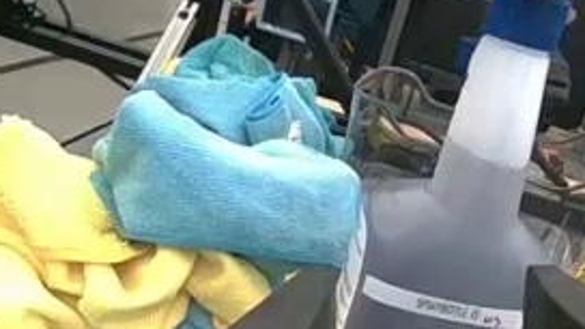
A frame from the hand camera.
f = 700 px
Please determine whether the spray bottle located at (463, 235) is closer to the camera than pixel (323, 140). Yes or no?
yes
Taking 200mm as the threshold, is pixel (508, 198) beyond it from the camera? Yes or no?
yes
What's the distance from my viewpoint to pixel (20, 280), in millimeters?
about 346mm
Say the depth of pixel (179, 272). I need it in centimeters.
about 36.3cm
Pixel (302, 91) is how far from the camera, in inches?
about 26.8in
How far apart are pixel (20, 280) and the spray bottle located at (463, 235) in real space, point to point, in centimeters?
about 21.0cm
